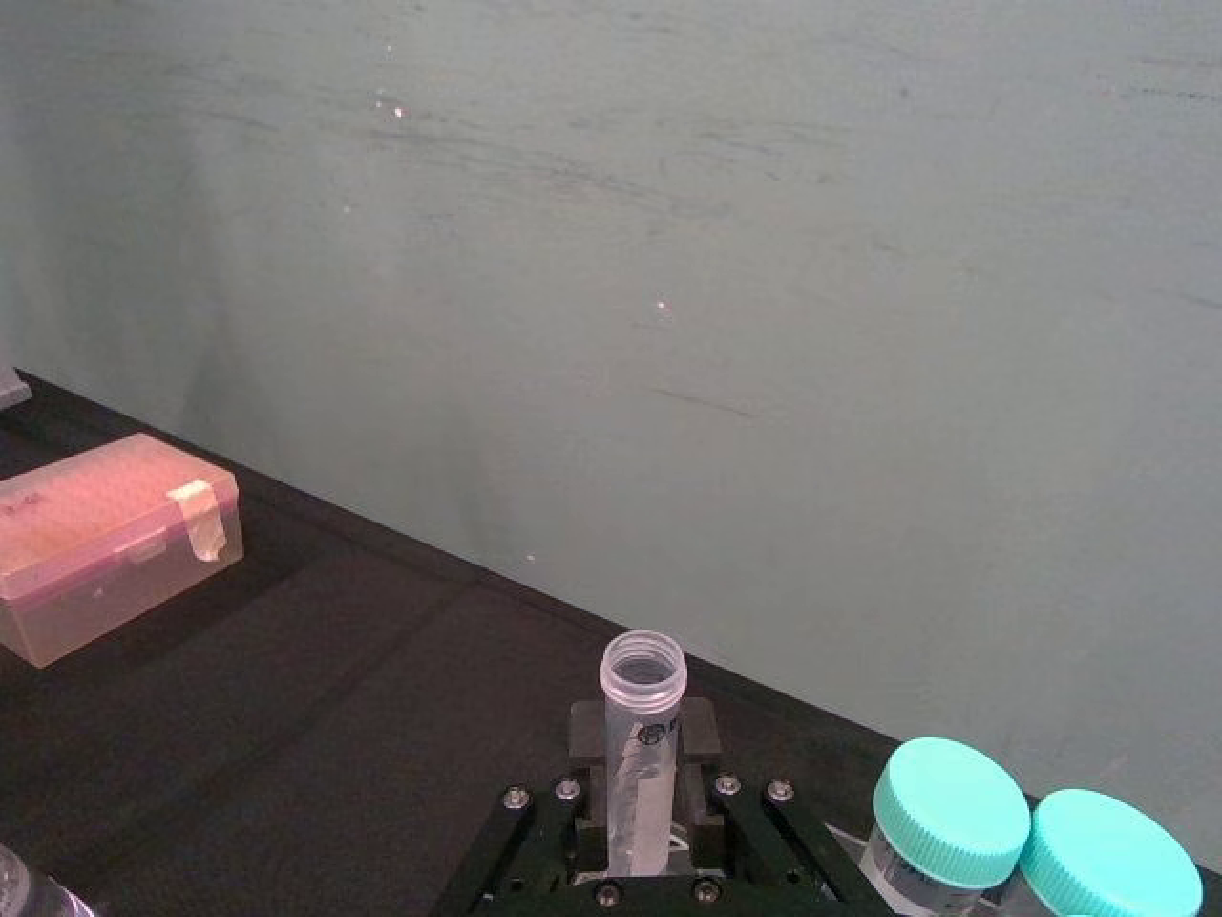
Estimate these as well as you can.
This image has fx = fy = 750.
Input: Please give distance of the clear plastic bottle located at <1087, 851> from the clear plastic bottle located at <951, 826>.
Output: approx. 30 mm
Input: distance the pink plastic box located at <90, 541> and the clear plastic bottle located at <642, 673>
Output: approx. 315 mm
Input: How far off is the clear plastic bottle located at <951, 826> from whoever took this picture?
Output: approx. 172 mm
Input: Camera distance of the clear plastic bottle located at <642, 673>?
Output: approx. 141 mm
